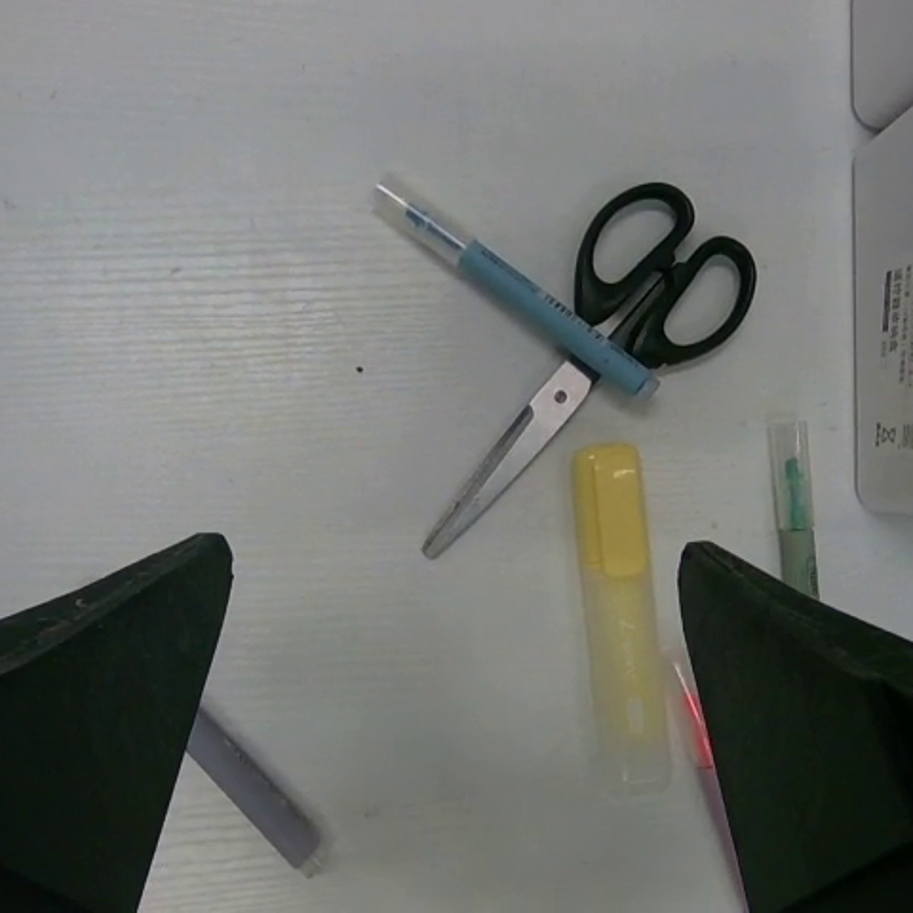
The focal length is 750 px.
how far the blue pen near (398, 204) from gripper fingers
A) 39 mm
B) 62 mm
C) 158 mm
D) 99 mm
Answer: C)
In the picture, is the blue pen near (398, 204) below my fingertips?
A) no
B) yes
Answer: A)
